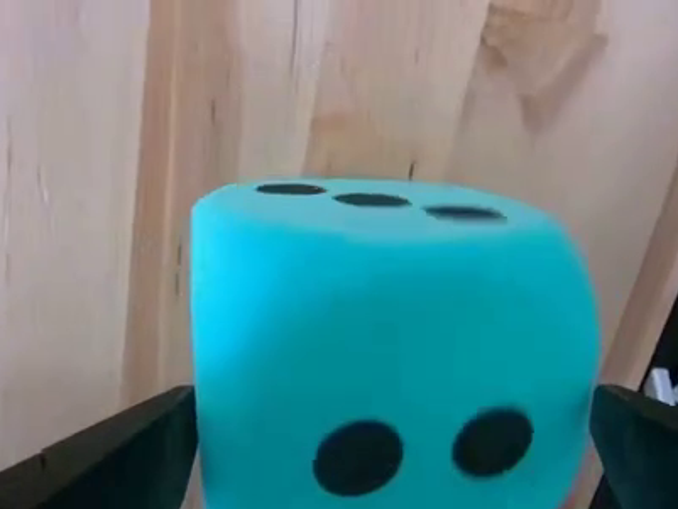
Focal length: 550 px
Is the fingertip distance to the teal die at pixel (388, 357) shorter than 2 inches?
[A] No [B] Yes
B
